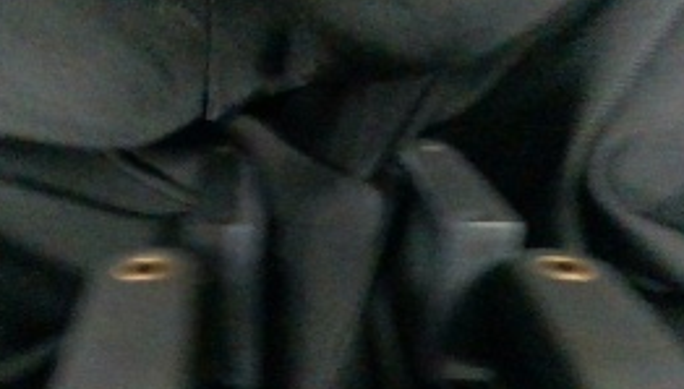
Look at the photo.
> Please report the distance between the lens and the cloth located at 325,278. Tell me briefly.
Close to 0.09 m.
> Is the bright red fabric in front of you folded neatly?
The fabric is dark grey or black, not red.
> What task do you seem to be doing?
Handling dark, crumpled fabric.
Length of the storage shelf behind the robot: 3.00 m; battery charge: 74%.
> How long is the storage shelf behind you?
The storage shelf behind me is 3.00 m long.
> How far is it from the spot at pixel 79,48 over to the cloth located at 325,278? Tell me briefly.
0.05 m
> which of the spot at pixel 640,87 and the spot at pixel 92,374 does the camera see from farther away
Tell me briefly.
The spot at pixel 640,87 sits farther back.
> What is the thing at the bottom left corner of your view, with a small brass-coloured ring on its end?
One of your gripper's fingers.
